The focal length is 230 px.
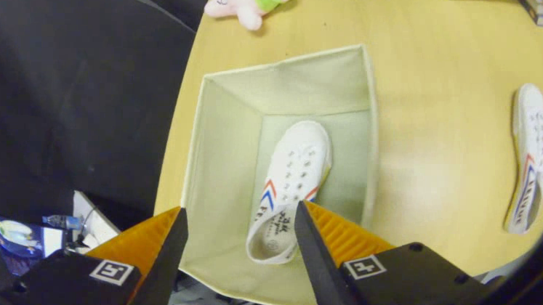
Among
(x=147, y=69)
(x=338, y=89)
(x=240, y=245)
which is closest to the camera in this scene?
(x=338, y=89)

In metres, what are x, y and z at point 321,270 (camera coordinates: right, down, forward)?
(0.026, 0.067, 0.098)

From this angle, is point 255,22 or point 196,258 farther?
point 255,22

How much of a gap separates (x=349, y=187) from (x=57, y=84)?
87.8cm

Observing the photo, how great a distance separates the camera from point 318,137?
30.7 centimetres

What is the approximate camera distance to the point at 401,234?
0.936 ft

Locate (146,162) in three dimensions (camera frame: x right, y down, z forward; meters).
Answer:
(-0.549, 0.068, 0.940)

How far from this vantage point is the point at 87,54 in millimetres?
538

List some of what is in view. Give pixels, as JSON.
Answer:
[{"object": "canvas-like shoe", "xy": [296, 170]}]

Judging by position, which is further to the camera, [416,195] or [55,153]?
[55,153]

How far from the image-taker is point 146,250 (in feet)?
0.31

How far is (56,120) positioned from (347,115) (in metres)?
0.87

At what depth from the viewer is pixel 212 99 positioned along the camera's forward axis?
0.29 metres

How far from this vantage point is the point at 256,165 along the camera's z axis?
388mm

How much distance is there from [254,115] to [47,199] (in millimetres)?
929

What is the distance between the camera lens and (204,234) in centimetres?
29.4

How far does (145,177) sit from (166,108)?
38.5cm

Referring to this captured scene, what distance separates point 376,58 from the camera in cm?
33.9
